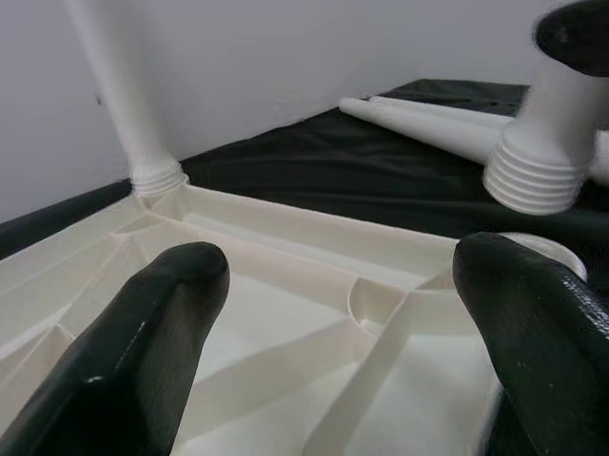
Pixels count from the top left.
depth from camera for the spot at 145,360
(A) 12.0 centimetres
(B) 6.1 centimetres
B
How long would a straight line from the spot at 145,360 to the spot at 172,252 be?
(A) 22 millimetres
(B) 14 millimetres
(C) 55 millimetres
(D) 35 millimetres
D
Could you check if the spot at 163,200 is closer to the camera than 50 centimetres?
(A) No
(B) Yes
B
